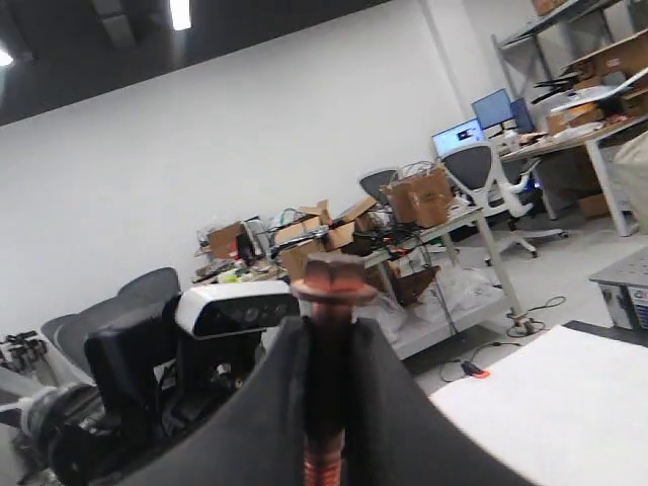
Compared with the spot at pixel 373,68, is the spot at pixel 501,300 closer to the camera? -> Yes.
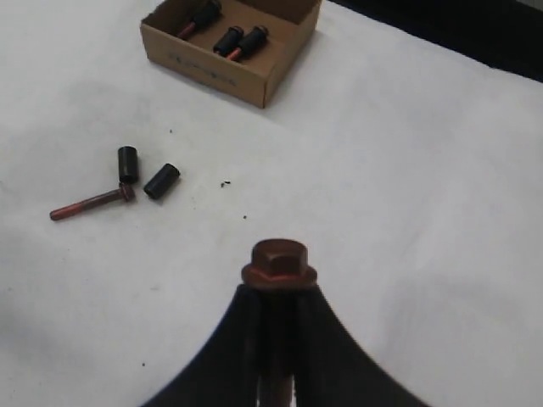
Compared with the spot at pixel 84,393, is the spot at pixel 310,149 closer to the camera? -> No.
